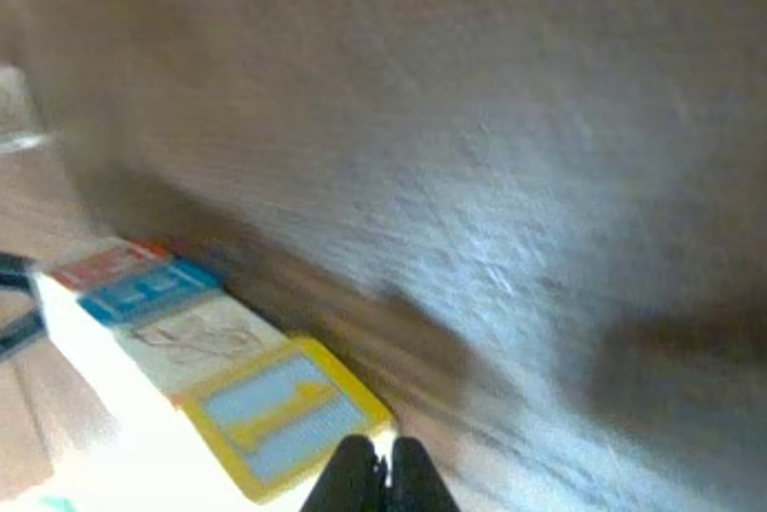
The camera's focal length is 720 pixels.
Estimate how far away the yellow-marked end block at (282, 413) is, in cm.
12.8
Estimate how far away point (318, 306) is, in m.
0.142
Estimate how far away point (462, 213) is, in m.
0.098
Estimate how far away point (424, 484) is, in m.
0.077
